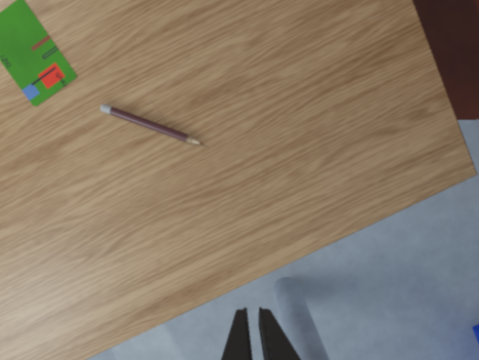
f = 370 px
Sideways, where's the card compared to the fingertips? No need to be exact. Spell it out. left twenty centimetres
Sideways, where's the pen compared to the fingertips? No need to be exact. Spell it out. left eight centimetres
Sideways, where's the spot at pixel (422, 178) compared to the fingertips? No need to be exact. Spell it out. right twenty centimetres
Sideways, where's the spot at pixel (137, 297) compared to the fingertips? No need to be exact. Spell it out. left eleven centimetres
